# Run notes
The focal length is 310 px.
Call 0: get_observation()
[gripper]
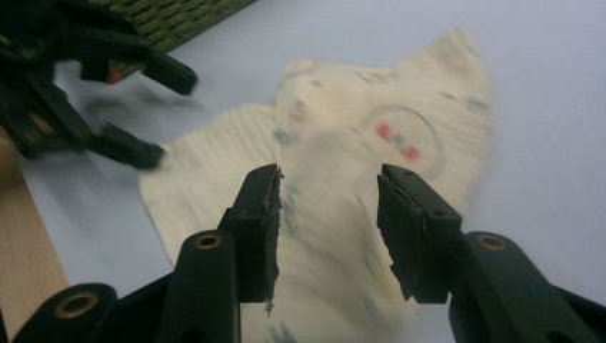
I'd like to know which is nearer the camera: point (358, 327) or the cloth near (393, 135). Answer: point (358, 327)
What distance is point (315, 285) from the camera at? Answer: Looks like 17.0 centimetres.
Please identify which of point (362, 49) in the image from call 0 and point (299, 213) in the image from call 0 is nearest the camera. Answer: point (299, 213) in the image from call 0
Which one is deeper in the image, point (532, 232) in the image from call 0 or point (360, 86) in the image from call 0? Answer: Point (360, 86) in the image from call 0 sits farther back.
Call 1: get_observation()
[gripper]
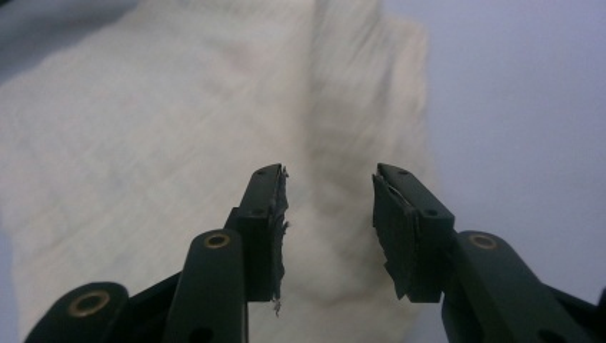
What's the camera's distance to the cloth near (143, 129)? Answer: 18.4 centimetres.
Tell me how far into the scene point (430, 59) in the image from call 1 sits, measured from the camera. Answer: Looks like 18.5 centimetres.
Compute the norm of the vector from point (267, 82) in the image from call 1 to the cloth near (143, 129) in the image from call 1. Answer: roughly 8.0 centimetres
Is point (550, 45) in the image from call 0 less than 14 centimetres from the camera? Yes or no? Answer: No
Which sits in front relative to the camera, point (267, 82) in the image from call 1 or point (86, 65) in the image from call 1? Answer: Point (267, 82) in the image from call 1 is closer.
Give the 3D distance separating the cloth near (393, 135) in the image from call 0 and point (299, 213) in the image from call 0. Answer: Somewhere around 8.8 centimetres.
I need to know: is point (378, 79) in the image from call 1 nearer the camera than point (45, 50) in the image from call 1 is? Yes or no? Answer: Yes
